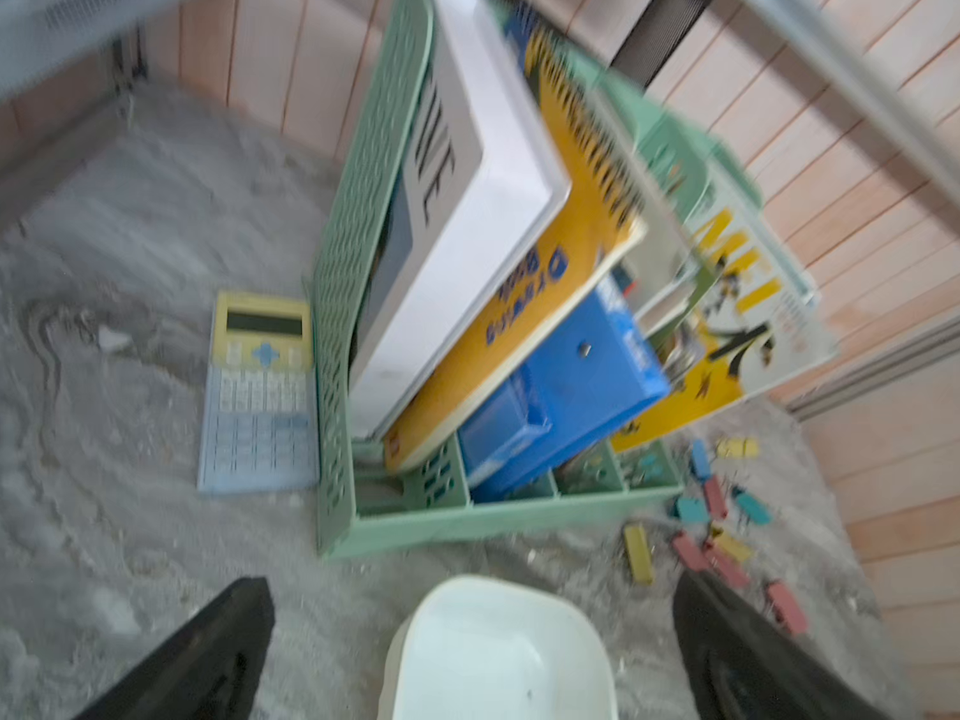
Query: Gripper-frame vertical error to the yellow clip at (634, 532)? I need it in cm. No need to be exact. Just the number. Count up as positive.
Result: -29
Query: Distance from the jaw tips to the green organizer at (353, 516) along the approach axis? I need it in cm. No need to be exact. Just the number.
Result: 13
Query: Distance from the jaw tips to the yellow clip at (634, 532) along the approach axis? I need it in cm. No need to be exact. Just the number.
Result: 27
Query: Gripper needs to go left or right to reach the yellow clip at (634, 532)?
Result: right
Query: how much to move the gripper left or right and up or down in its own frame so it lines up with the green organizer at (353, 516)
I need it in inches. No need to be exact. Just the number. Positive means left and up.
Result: (3, -5)
